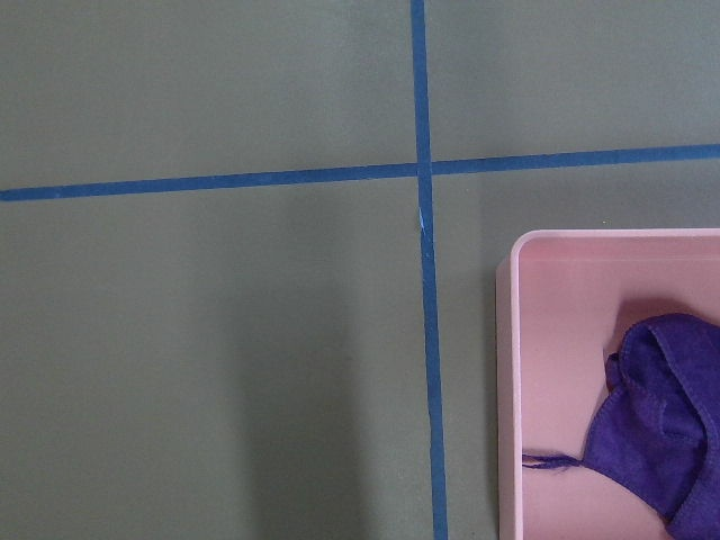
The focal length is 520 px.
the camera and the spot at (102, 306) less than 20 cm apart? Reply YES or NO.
NO
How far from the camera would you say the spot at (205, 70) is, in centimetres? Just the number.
40.7
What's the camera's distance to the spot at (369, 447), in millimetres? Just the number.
388
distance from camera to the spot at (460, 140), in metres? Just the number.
0.388
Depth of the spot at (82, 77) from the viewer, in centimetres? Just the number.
41.7
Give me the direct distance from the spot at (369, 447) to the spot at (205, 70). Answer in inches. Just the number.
12.5
